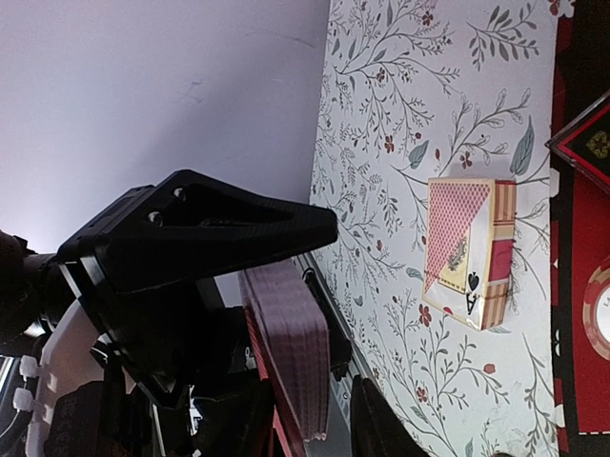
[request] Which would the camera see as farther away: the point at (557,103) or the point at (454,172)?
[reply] point at (454,172)
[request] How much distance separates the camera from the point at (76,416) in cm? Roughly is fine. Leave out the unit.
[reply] 7
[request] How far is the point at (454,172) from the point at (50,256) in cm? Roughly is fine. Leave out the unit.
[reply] 27
